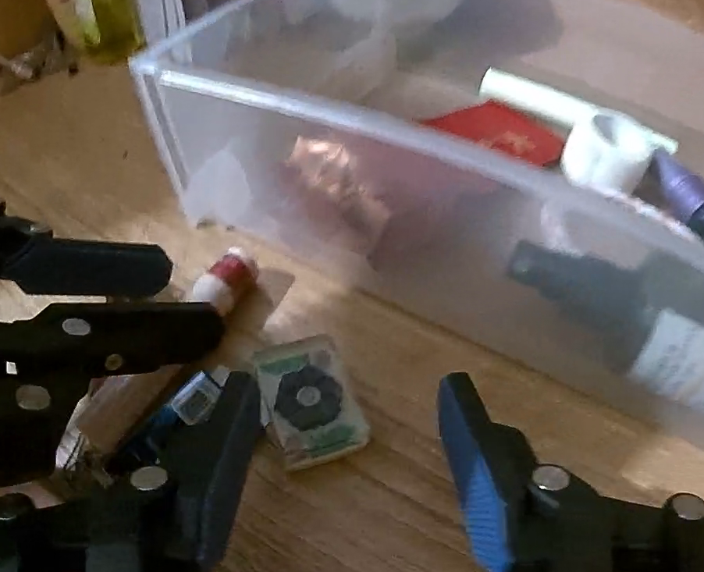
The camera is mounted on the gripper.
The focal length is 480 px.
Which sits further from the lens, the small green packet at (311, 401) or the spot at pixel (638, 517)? small green packet at (311, 401)
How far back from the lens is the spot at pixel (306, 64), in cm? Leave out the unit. 20.3
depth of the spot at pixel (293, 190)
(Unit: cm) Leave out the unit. 14.5
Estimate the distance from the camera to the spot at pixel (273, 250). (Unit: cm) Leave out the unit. 18.4
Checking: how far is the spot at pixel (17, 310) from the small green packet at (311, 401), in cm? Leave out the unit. 13.8
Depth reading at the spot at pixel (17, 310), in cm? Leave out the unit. 17.0
